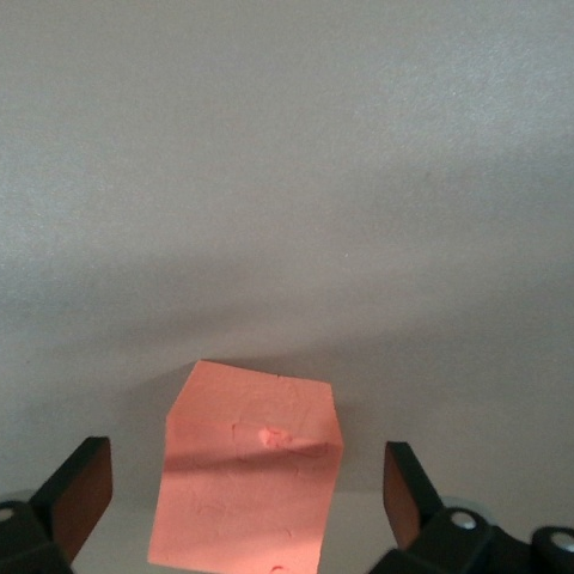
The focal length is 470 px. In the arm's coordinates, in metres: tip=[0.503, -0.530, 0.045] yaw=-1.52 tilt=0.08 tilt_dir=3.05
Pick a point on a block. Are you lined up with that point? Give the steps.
Block: pixel (248, 472)
Going straight down, the gripper lands at: (248, 467)
Offset right in the picture ≈ 0.000 m
Offset up in the picture ≈ 0.001 m
Picture right, in the arm's axes = (cos(yaw), sin(yaw)) = (cos(-1.52), sin(-1.52)) = (0.051, -0.999)
Picture up, in the arm's axes = (-sin(yaw), cos(yaw)) = (0.999, 0.051)
Move = offset right * picture right + offset up * picture up = 0.000 * (0.051, -0.999) + 0.001 * (0.999, 0.051) = (0.001, 0.000) m
Target = tip + move = (0.503, -0.530) + (0.001, 0.000) = (0.504, -0.530) m
Distance to move = sqrt(0.001^2 + 0.000^2) = 0.001 m
Lined up (within 0.02 m)? 0.001 < 0.02, so yes
